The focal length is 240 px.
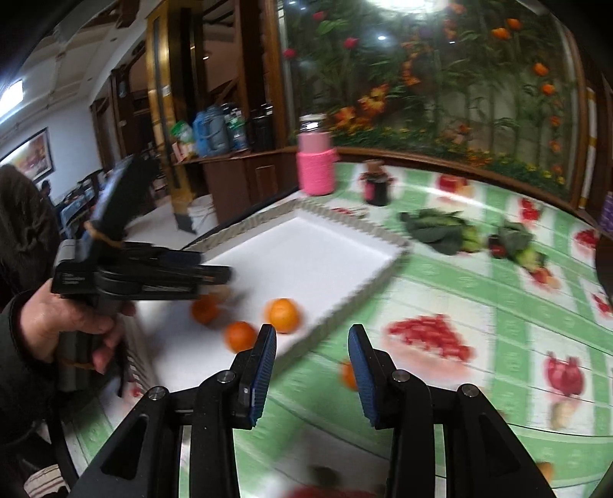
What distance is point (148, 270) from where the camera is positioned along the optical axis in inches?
5.38

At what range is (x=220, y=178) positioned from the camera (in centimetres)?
146.1

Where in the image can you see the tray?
(326, 249)

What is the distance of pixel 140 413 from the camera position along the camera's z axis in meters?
0.050

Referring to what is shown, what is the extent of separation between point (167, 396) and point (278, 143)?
59.73 inches

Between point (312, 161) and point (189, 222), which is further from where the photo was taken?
point (189, 222)

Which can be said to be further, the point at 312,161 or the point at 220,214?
the point at 220,214

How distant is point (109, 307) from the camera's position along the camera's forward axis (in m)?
0.144

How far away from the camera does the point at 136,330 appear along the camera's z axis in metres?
0.221

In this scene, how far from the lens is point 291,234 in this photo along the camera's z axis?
1.221 ft

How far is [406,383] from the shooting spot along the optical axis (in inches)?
2.69

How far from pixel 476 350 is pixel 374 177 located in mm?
373

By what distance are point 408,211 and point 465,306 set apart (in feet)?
0.853

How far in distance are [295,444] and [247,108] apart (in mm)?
1678

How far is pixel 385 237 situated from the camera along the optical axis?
0.304m

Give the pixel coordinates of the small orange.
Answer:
[348, 375]

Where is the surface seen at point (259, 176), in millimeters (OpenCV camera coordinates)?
(-308, -595, 1387)

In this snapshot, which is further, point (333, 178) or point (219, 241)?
point (333, 178)

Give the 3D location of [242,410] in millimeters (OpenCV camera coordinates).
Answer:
(-20, 43, 61)
